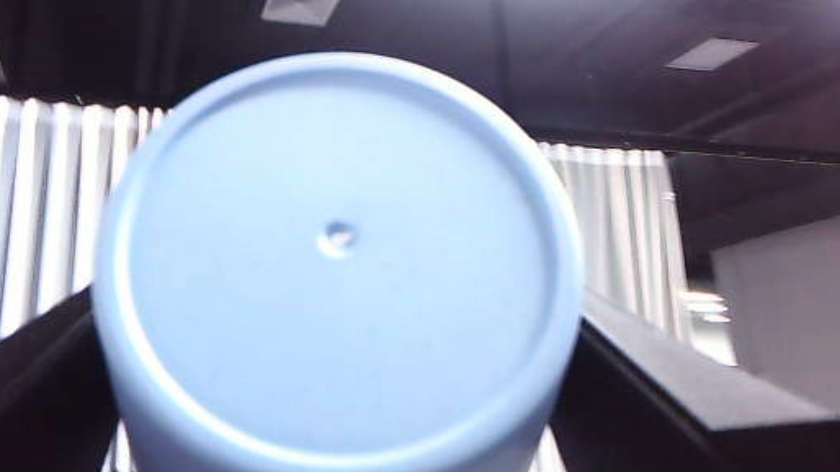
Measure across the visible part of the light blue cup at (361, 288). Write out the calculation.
Real size ≈ 5.9 cm
Edges: (93, 288), (582, 288)
Size in pixels = 582 - 93 = 489 px
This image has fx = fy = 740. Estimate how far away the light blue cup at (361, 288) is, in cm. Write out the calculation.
Depth = focal length × real size / size in pixels = 740 × 5.9 / 489 = 8.9 cm
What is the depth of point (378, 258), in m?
0.091
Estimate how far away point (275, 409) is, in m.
0.080
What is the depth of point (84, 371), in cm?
10.6
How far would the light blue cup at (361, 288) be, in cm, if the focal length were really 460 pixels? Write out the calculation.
Depth = focal length × real size / size in pixels = 460 × 5.9 / 489 = 5.6 cm
